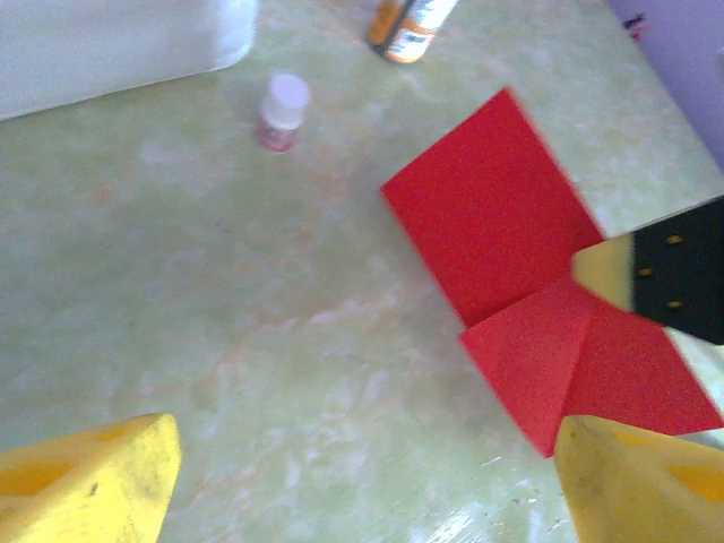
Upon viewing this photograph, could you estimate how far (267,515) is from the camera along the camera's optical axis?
0.235 meters

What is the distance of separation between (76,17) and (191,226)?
120mm

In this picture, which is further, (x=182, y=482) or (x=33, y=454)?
(x=182, y=482)

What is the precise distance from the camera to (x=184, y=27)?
26.8 cm

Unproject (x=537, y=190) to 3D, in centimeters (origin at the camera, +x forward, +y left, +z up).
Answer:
(23.8, -9.5, 4.3)

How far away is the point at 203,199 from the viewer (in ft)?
0.932

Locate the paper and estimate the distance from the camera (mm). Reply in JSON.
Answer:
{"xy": [509, 226], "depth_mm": 252}

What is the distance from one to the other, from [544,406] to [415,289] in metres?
0.114

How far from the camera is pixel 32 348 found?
0.222 metres

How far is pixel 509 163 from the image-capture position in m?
0.244

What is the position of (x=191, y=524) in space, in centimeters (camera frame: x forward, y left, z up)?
(22.2, 8.6, -12.7)

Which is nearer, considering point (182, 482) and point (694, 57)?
point (182, 482)

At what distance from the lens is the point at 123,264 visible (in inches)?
9.96

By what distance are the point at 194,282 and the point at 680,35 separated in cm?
69.2

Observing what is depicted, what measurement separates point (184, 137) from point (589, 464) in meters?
0.295

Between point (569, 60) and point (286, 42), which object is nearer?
point (286, 42)

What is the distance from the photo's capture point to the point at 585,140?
467 mm

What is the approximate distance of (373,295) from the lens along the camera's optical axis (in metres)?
0.307
